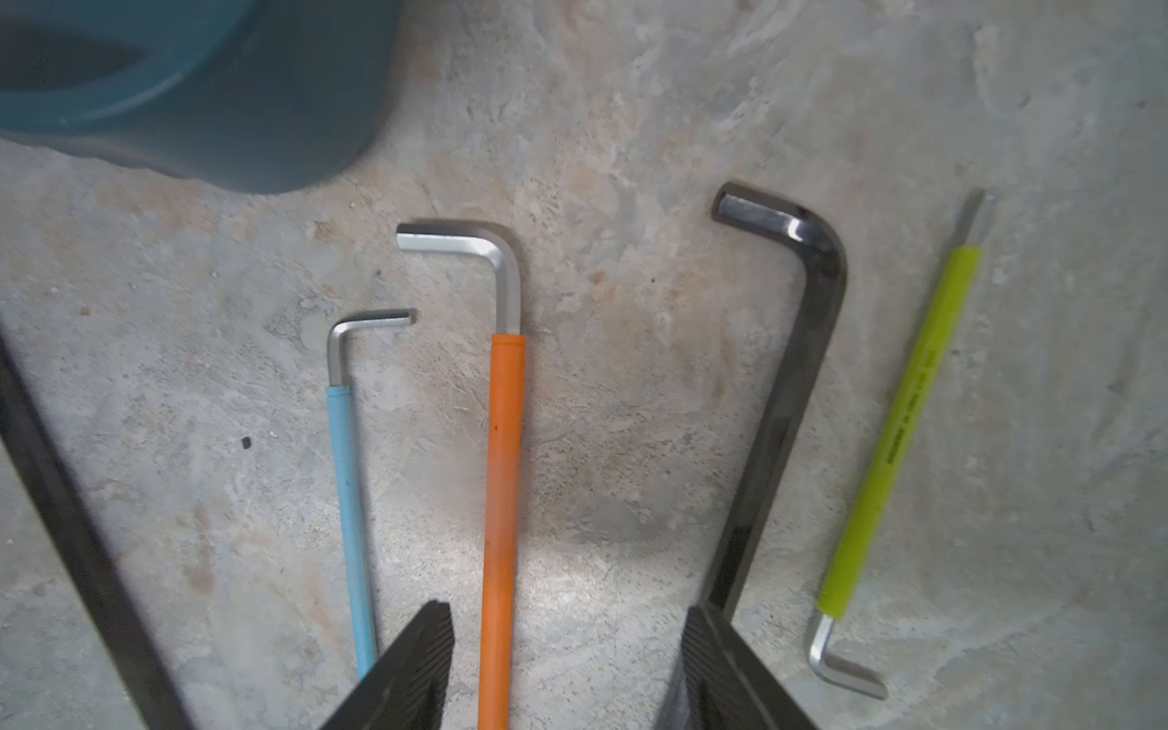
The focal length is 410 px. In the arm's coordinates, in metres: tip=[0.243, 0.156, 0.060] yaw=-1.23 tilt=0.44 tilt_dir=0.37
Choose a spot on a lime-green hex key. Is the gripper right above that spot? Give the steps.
Lime-green hex key: pixel (898, 443)
Spot straight below the gripper: (572, 534)
Offset right in the picture ≈ 0.108 m
Offset up in the picture ≈ 0.032 m
Picture right, in the arm's axes = (cos(yaw), sin(yaw)) = (cos(-1.23), sin(-1.23)) = (0.334, -0.942)
Picture up, in the arm's axes = (-sin(yaw), cos(yaw)) = (0.942, 0.334)
Move = offset right × picture right + offset up × picture up = 0.108 × (0.334, -0.942) + 0.032 × (0.942, 0.334) = (0.066, -0.091) m
New position = tip + move = (0.243, 0.156) + (0.066, -0.091) = (0.309, 0.065) m
Distance to move = √(0.066² + (-0.091)²) = 0.112 m
Lined up (within 0.02 m)? 0.112 ≥ 0.02, so no
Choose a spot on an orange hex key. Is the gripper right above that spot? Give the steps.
Orange hex key: pixel (502, 480)
Spot straight below the gripper: (572, 534)
Offset right in the picture ≈ -0.023 m
Offset up in the picture ≈ 0.021 m
Picture right, in the arm's axes = (cos(yaw), sin(yaw)) = (cos(-1.23), sin(-1.23)) = (0.334, -0.942)
Picture up, in the arm's axes = (-sin(yaw), cos(yaw)) = (0.942, 0.334)
Move = offset right × picture right + offset up × picture up = -0.023 × (0.334, -0.942) + 0.021 × (0.942, 0.334) = (0.012, 0.029) m
New position = tip + move = (0.243, 0.156) + (0.012, 0.029) = (0.255, 0.185) m
Distance to move = √(0.012² + 0.029²) = 0.031 m
Lined up (within 0.02 m)? 0.031 ≥ 0.02, so no
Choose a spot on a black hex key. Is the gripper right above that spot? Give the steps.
Black hex key: pixel (790, 405)
Spot straight below the gripper: (572, 534)
Offset right in the picture ≈ 0.071 m
Offset up in the picture ≈ 0.044 m
Picture right, in the arm's axes = (cos(yaw), sin(yaw)) = (cos(-1.23), sin(-1.23)) = (0.334, -0.942)
Picture up, in the arm's axes = (-sin(yaw), cos(yaw)) = (0.942, 0.334)
Move = offset right × picture right + offset up × picture up = 0.071 × (0.334, -0.942) + 0.044 × (0.942, 0.334) = (0.065, -0.052) m
New position = tip + move = (0.243, 0.156) + (0.065, -0.052) = (0.308, 0.104) m
Distance to move = √(0.065² + (-0.052)²) = 0.083 m
Lined up (within 0.02 m)? 0.083 ≥ 0.02, so no
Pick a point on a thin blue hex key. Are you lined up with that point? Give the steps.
Thin blue hex key: pixel (346, 480)
Spot straight below the gripper: (572, 534)
Offset right in the picture ≈ -0.077 m
Offset up in the picture ≈ 0.019 m
Picture right, in the arm's axes = (cos(yaw), sin(yaw)) = (cos(-1.23), sin(-1.23)) = (0.334, -0.942)
Picture up, in the arm's axes = (-sin(yaw), cos(yaw)) = (0.942, 0.334)
Move = offset right × picture right + offset up × picture up = -0.077 × (0.334, -0.942) + 0.019 × (0.942, 0.334) = (-0.008, 0.079) m
New position = tip + move = (0.243, 0.156) + (-0.008, 0.079) = (0.235, 0.235) m
Distance to move = √((-0.008)² + 0.079²) = 0.079 m
Lined up (within 0.02 m)? 0.079 ≥ 0.02, so no
